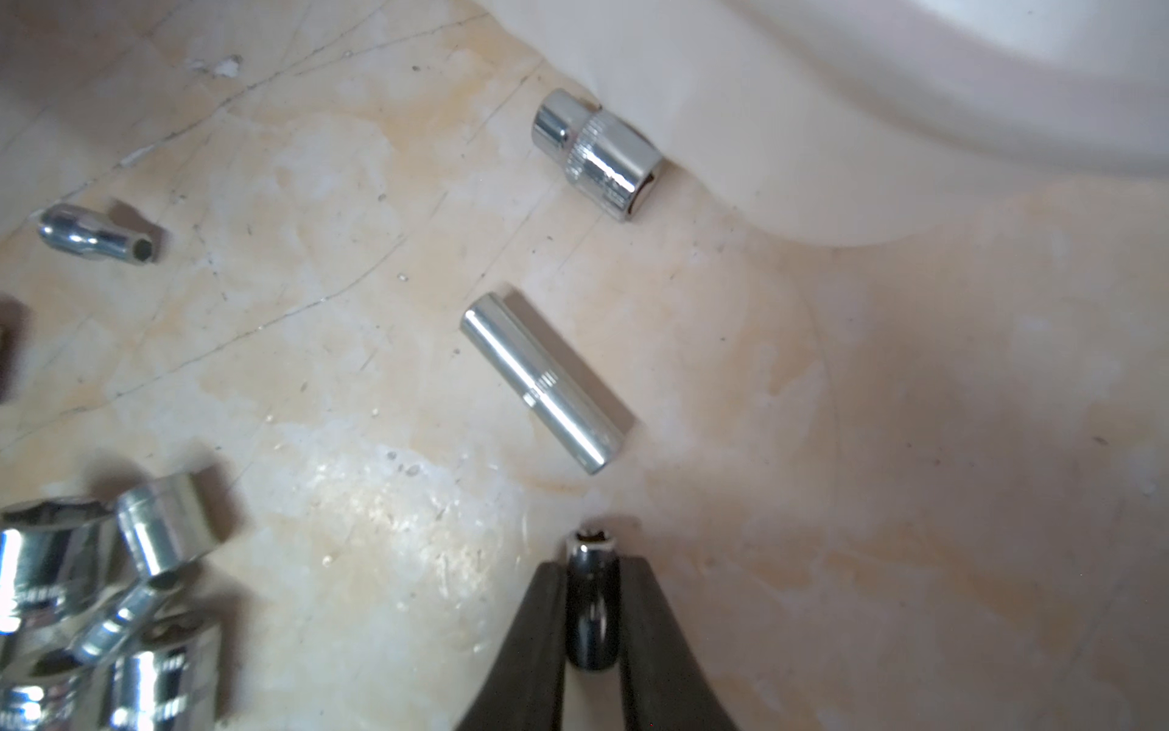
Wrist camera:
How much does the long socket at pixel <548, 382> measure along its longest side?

It's about 47 millimeters long.

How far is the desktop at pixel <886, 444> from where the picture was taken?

The desktop sits about 102 millimeters away.

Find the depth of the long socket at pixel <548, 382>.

It's 95 millimeters away.

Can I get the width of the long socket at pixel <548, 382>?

It measures about 11 millimeters.

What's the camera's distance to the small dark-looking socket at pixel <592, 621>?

88 millimeters from the camera.

